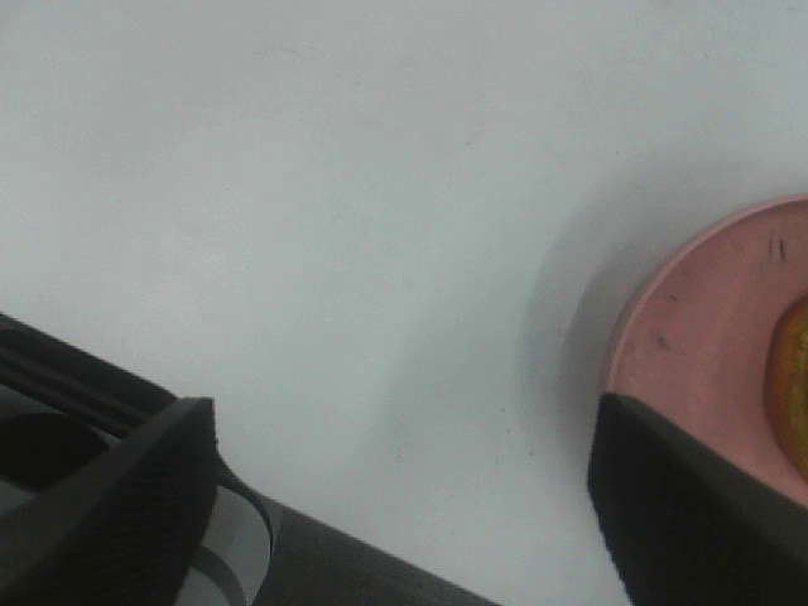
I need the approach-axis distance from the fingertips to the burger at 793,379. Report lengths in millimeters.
143
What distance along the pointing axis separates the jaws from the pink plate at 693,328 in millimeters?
157
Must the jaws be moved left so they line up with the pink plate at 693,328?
No
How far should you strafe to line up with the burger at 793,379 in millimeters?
right 176
